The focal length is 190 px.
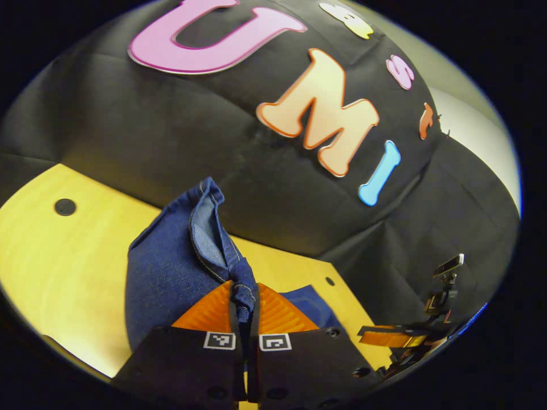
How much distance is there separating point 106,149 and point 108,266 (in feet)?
1.025

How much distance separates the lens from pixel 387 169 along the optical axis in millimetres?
514

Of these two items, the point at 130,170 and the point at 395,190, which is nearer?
the point at 130,170

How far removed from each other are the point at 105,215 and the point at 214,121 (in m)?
0.333

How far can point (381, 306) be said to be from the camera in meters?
0.564

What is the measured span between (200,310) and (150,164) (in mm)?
399

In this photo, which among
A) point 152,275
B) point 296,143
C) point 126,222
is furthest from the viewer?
point 296,143

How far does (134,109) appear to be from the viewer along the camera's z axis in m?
0.252

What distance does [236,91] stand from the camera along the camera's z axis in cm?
30.0

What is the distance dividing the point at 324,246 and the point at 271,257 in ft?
0.731

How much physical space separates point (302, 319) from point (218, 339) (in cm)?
5.0

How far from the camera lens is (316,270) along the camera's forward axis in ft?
2.093

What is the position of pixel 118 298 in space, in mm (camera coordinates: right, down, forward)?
(-220, 156, 157)

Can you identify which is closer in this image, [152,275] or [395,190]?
[152,275]

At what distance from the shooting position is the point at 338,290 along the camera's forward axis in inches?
23.54

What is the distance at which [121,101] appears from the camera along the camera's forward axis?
226 millimetres

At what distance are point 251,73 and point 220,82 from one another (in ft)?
0.217

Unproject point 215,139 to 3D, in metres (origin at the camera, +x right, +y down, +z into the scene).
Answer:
(-0.122, -0.163, 0.356)

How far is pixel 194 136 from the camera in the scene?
0.340m

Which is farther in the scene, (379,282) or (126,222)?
(379,282)

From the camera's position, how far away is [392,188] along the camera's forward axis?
56.7 centimetres

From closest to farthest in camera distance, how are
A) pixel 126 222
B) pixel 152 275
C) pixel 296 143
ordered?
pixel 152 275 → pixel 126 222 → pixel 296 143

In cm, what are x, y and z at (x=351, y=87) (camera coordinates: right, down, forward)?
(20.7, -32.8, 33.5)
